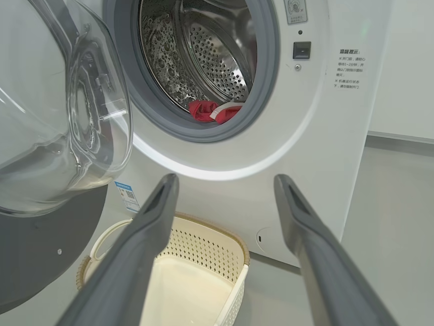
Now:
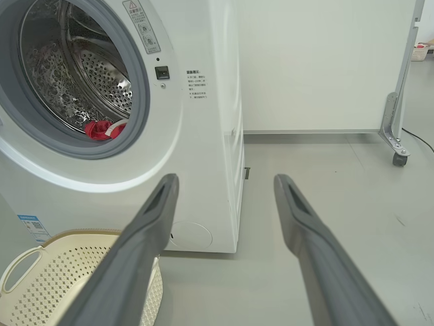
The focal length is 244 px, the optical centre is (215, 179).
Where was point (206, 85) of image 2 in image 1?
[363, 72]
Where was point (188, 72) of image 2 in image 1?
[341, 52]
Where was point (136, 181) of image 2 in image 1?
[239, 174]
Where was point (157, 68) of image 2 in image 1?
[296, 44]
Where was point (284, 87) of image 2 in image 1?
[416, 80]
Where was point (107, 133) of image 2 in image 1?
[212, 116]
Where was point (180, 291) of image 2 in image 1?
[260, 300]
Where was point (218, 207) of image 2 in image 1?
[327, 221]
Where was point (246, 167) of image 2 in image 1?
hidden
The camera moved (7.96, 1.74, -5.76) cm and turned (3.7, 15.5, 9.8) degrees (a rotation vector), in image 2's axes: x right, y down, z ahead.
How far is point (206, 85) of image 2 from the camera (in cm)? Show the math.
Match in image 1: (363, 72)
Lens distortion: small
With the camera's turn undone = (363, 72) rotated by (-3.7, -15.5, -9.8) degrees = (266, 85)
Shift in x = 266 - 206 = 60 px
Pixels from centre = 266 - 215 = 51 px
Depth = (focal length × move right - pixels from centre × move ahead) / shift = (244 × 7.96 - 51 × (-5.76)) / 60 = (1942.24 - (-293.76)) / 60 = 2236 / 60 = 37.3 cm
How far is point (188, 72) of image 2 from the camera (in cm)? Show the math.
Match in image 1: (341, 52)
Lens distortion: small
With the camera's turn undone = (341, 52) rotated by (-3.7, -15.5, -9.8) degrees = (245, 69)
Shift in x = 245 - 188 = 57 px
Pixels from centre = 245 - 215 = 30 px
Depth = (focal length × move right - pixels from centre × move ahead) / shift = (244 × 7.96 - 30 × (-5.76)) / 57 = (1942.24 - (-172.8)) / 57 = 2115.04 / 57 = 37.1 cm
